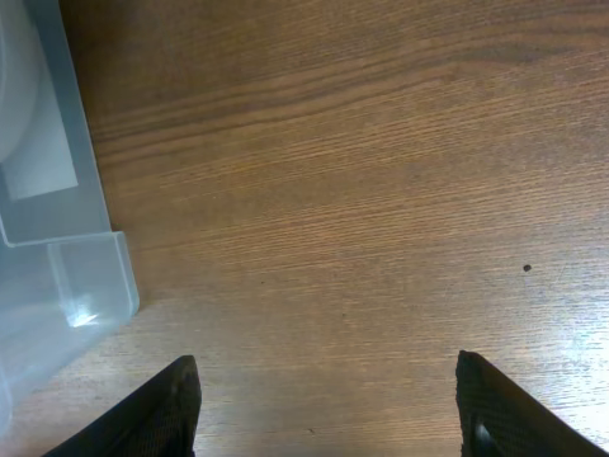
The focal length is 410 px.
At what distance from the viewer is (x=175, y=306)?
32.8cm

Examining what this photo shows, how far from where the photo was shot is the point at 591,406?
0.258 metres

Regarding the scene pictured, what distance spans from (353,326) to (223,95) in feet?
0.611

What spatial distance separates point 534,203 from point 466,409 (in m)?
0.205

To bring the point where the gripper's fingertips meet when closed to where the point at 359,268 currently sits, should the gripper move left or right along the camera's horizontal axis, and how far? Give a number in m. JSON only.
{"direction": "right", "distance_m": 0.035}

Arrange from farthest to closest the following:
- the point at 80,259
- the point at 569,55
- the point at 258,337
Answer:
1. the point at 80,259
2. the point at 258,337
3. the point at 569,55

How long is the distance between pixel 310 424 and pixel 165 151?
23.3 centimetres

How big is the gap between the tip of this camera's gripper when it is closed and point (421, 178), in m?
0.195

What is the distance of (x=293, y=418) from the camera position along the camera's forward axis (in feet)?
1.040

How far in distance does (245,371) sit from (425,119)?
0.226 meters

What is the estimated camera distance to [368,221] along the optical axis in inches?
10.90

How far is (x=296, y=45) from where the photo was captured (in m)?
0.270

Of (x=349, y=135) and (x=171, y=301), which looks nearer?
(x=349, y=135)

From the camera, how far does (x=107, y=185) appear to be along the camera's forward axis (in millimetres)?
325

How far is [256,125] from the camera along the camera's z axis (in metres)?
0.286

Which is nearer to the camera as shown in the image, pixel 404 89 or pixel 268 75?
pixel 404 89

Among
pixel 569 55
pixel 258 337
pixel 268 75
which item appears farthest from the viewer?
pixel 258 337

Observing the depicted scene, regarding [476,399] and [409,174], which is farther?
[409,174]

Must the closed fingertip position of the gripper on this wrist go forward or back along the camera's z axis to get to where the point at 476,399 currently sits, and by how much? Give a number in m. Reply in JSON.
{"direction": "back", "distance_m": 0.017}

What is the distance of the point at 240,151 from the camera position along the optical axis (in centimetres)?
29.2

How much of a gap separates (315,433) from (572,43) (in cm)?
31.3

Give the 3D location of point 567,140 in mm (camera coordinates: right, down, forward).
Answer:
(156, -52, 237)

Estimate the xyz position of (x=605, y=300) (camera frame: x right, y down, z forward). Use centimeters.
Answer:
(18.6, 4.4, 24.6)

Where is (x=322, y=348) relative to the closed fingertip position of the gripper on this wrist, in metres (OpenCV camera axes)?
(0.011, 0.053, 0.206)

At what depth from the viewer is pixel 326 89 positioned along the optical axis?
27.0 cm

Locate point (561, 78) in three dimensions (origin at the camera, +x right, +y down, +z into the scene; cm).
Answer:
(15.0, -8.8, 23.3)

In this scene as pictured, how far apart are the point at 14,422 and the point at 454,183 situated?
44.7 cm
